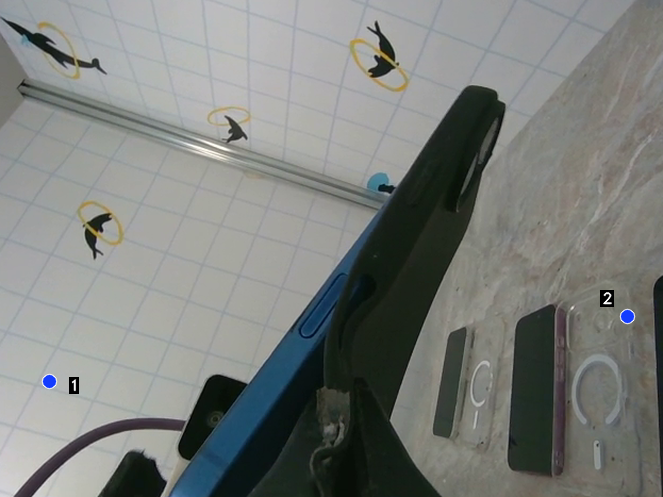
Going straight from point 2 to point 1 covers 32.1 in.
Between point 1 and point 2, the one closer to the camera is point 2.
